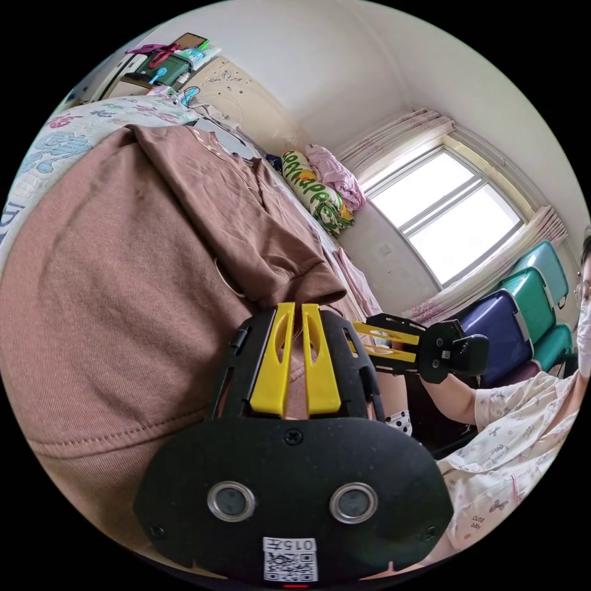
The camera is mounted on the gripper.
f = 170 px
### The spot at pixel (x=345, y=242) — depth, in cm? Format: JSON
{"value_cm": 208.6}

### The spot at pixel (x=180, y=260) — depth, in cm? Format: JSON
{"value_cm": 14.4}

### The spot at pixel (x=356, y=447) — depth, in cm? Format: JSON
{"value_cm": 4.1}

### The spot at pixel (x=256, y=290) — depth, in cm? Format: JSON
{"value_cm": 19.5}

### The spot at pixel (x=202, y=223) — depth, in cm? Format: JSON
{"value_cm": 17.8}

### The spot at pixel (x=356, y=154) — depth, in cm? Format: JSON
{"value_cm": 196.7}

